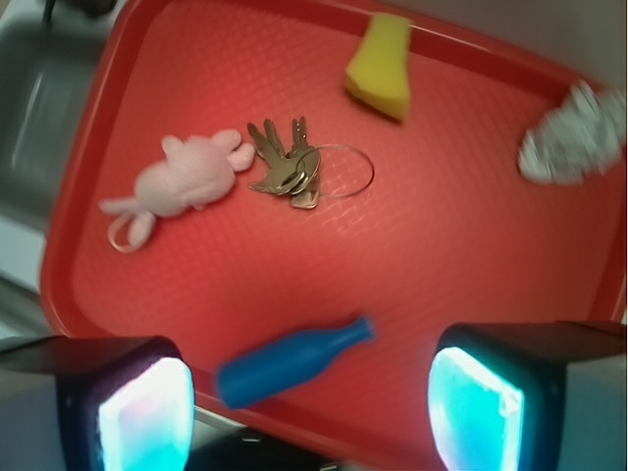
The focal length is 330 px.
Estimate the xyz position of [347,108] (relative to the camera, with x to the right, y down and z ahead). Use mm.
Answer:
(35, -92, 224)

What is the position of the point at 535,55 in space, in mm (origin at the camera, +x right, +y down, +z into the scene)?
(164, -128, 206)

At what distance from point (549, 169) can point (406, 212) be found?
0.102 m

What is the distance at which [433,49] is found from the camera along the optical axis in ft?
0.706

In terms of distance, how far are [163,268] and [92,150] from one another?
103 mm

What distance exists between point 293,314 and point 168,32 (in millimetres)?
230

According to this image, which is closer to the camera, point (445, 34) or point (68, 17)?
point (445, 34)

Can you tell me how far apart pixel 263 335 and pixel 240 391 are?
0.041 meters

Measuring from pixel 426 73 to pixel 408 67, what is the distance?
0.013m

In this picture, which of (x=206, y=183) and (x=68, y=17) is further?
(x=68, y=17)

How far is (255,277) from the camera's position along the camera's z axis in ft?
0.764

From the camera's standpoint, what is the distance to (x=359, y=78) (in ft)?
0.659

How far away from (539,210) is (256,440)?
0.259m

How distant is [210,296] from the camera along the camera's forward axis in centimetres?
23.6

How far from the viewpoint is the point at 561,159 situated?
0.201 m

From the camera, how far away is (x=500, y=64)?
20.9cm

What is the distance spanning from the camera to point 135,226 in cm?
22.5

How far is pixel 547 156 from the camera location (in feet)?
0.669

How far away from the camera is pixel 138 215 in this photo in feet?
0.723

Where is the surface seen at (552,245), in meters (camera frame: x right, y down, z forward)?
(0.180, 0.004, 0.217)
